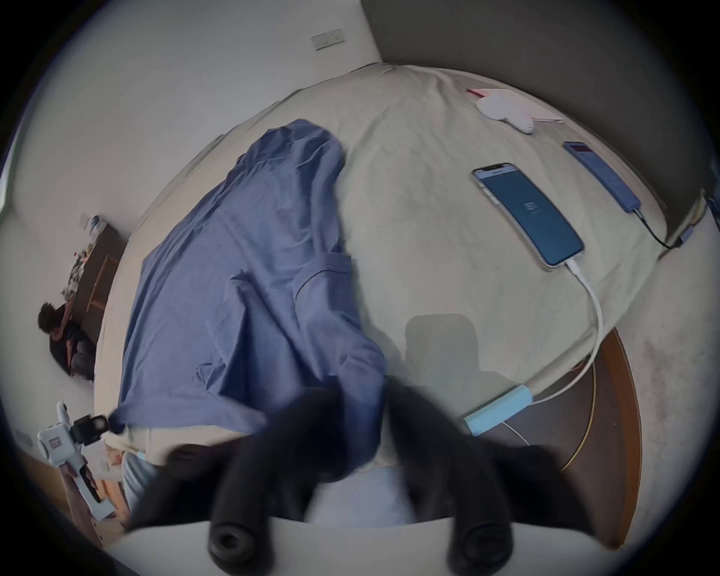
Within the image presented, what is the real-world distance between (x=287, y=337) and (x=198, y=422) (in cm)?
16.5

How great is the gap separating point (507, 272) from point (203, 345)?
12.89 inches

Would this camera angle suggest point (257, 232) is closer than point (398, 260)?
No

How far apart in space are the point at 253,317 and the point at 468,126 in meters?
0.415

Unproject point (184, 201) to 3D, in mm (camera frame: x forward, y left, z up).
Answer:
(504, 576, 284)

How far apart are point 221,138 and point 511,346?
1426mm

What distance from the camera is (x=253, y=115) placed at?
0.849 metres

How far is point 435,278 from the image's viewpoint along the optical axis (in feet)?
0.567

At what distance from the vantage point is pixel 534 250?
15.2 cm

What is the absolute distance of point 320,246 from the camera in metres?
0.207

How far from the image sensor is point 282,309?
0.185 metres

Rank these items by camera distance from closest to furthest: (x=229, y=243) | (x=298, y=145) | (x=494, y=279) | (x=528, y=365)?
(x=528, y=365)
(x=494, y=279)
(x=229, y=243)
(x=298, y=145)

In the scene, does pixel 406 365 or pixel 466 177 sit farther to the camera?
pixel 466 177

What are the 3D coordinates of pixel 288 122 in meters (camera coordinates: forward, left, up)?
(0.492, 0.216, 0.501)

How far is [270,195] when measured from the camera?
0.299 meters

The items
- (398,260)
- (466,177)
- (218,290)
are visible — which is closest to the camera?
(398,260)

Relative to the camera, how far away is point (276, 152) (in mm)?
334

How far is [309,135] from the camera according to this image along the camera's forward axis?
12.63 inches

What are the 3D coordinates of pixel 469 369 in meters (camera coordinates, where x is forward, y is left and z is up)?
(0.134, -0.079, -0.059)

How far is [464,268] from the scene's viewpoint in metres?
0.169

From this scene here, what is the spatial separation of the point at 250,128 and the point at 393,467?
3.548 feet

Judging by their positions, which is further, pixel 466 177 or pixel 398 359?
pixel 466 177

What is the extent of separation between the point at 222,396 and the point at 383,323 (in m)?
0.158
